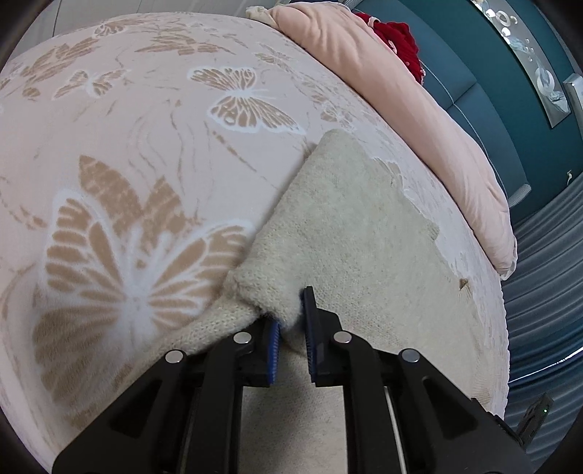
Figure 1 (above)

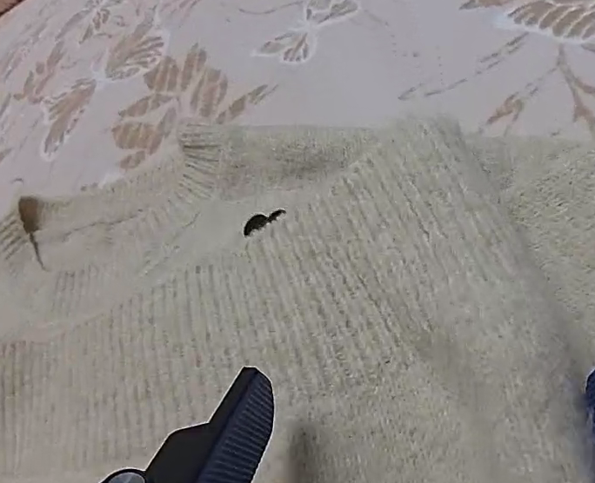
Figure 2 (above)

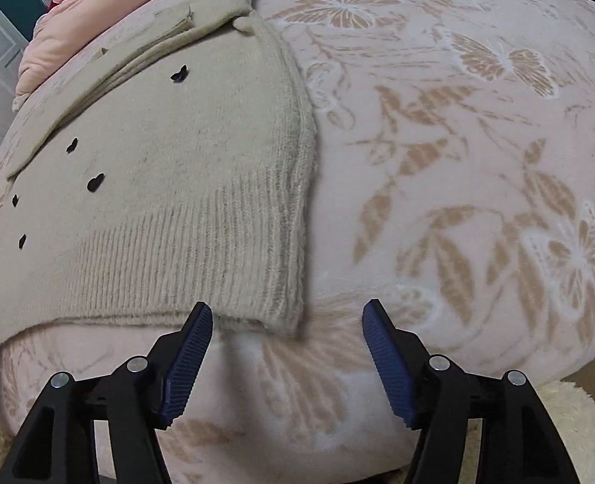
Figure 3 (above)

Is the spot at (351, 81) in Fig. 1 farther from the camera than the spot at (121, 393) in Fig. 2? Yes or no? Yes
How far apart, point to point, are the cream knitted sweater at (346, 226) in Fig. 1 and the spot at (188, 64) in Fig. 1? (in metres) ~0.228 m
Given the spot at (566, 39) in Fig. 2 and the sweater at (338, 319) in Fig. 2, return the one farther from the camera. The spot at (566, 39) in Fig. 2
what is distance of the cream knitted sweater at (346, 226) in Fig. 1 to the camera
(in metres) ~0.172 m
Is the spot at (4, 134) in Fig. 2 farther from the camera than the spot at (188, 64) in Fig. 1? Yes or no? Yes
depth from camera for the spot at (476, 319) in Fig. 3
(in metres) ~0.106 m
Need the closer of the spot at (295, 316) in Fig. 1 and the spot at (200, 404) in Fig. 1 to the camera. The spot at (200, 404) in Fig. 1
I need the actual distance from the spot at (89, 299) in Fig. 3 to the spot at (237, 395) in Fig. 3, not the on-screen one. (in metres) ~0.117 m
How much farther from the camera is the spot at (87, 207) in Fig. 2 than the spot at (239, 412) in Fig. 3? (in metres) 0.176 m
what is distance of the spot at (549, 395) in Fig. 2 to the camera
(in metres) ~0.116 m
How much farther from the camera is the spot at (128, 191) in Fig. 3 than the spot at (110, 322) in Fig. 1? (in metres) 0.108 m
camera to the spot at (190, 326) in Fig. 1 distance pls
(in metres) ~0.078 m
